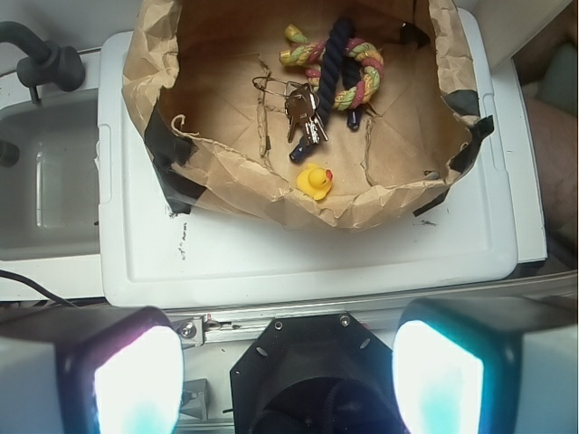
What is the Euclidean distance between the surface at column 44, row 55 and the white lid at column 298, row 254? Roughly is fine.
~33 centimetres
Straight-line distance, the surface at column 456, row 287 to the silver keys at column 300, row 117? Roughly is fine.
~22 centimetres
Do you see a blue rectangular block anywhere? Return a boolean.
False
